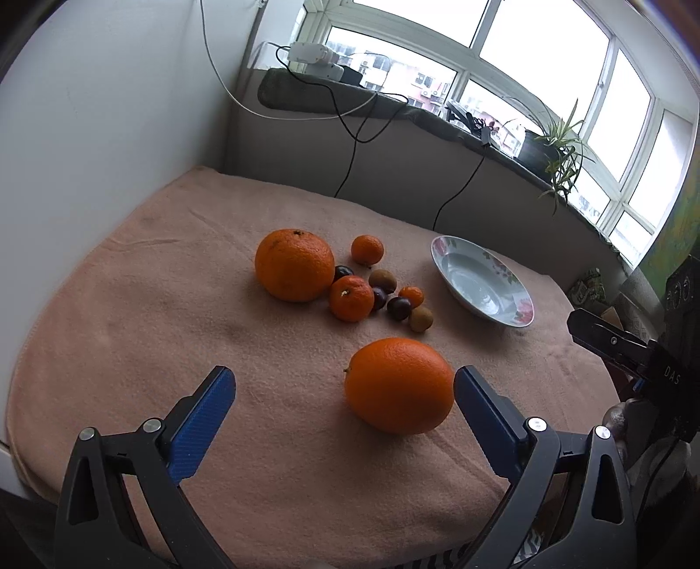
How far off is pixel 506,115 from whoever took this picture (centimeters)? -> Approx. 100.1 centimeters
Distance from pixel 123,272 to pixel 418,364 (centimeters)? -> Approx. 26.4 centimeters
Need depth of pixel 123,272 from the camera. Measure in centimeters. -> Approx. 19.0 centimeters
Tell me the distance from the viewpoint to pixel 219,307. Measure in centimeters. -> Approx. 20.6 centimeters
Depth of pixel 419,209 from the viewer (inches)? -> Approx. 22.9 inches
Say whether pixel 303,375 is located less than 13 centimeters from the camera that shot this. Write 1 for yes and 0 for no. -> 0
